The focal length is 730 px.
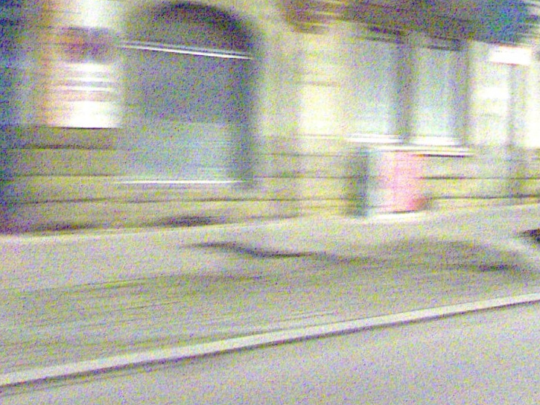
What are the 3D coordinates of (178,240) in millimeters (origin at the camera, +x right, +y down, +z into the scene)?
(-1035, 410, 8250)

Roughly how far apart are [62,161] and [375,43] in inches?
222

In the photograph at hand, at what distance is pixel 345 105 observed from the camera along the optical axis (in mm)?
11101

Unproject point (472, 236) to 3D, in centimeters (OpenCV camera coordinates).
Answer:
(251, 38, 966)

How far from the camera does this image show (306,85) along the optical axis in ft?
34.9

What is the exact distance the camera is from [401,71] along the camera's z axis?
11.9 m

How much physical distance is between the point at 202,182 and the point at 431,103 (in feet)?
15.5

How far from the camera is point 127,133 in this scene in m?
9.36

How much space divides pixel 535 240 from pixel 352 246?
2.87 metres

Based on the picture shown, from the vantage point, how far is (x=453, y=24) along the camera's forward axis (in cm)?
1236

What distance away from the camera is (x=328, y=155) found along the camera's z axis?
1094cm

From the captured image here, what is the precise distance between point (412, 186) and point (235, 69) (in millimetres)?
3331

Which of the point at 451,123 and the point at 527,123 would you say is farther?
the point at 527,123

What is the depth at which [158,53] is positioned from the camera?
9.46 meters

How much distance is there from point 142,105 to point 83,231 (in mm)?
1851

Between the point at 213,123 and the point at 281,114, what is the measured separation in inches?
38.8

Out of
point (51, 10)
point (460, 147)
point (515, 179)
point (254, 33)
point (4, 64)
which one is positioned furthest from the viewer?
point (515, 179)

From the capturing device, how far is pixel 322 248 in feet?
27.2

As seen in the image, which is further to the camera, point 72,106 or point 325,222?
point 325,222

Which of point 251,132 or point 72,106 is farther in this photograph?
point 251,132

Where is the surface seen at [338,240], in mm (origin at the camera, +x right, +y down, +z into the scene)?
(775, 415, 8796)

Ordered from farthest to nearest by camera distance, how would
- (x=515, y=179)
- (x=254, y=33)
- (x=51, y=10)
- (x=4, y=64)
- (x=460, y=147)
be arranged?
1. (x=515, y=179)
2. (x=460, y=147)
3. (x=254, y=33)
4. (x=4, y=64)
5. (x=51, y=10)

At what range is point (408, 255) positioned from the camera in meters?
8.21
